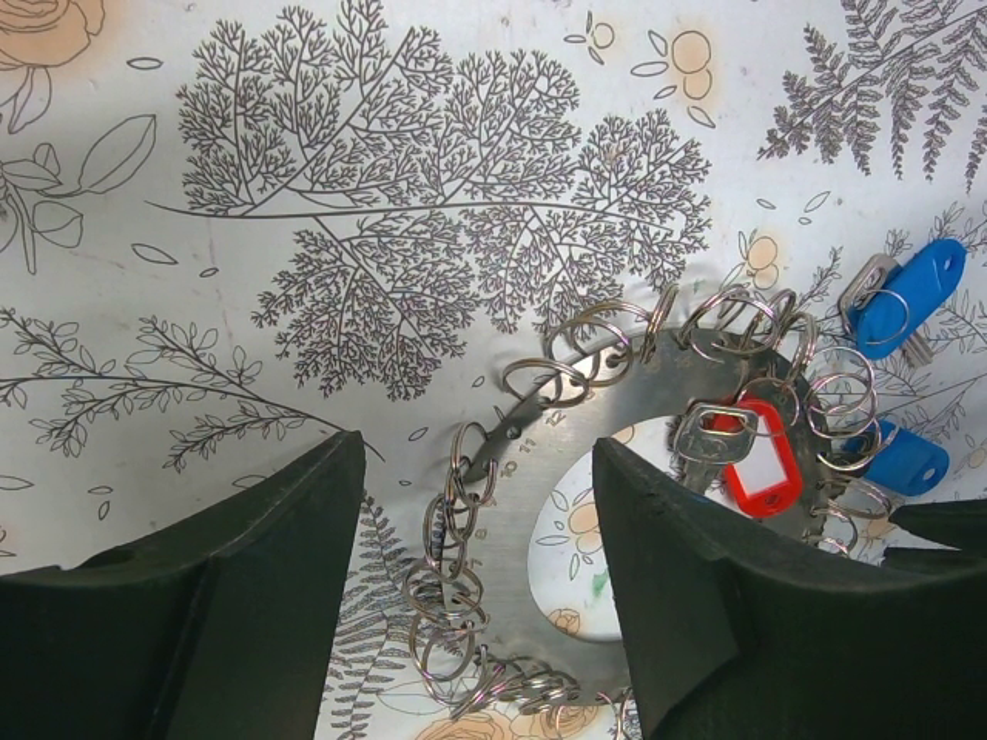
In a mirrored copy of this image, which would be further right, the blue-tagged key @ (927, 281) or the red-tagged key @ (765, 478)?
the red-tagged key
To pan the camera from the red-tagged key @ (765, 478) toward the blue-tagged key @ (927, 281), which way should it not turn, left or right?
left
